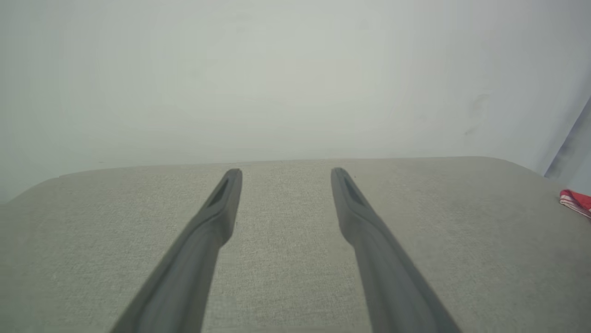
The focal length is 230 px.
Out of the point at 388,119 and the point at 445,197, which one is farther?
the point at 388,119

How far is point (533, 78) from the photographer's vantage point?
714 mm

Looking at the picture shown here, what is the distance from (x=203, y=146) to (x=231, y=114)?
4.55 inches

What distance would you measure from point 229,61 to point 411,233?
50.8cm

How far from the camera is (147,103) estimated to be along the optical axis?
1.764 feet

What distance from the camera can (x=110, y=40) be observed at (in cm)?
46.9

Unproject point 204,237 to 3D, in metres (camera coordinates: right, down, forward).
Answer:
(-0.030, 0.026, 0.073)

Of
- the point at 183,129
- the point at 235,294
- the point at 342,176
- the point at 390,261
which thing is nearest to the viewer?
the point at 390,261

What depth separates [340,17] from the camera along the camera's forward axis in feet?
1.759

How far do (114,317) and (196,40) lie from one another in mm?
516

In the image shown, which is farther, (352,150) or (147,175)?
(352,150)

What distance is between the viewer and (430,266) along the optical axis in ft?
0.828

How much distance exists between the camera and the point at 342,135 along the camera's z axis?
0.670 meters

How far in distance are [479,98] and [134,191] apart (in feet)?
3.094

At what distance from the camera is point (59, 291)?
201mm

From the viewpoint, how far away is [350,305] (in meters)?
0.212

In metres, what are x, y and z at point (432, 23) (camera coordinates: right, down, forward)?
(0.357, -0.354, 0.581)

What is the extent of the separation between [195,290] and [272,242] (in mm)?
217

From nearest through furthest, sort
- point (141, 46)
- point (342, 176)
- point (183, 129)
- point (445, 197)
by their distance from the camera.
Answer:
1. point (342, 176)
2. point (445, 197)
3. point (141, 46)
4. point (183, 129)

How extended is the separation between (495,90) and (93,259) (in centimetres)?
103.3

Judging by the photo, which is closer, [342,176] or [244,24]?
[342,176]

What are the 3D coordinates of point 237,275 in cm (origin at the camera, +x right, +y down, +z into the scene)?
(-6.0, 12.0, 23.0)

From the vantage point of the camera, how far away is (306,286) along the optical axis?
22.5 cm
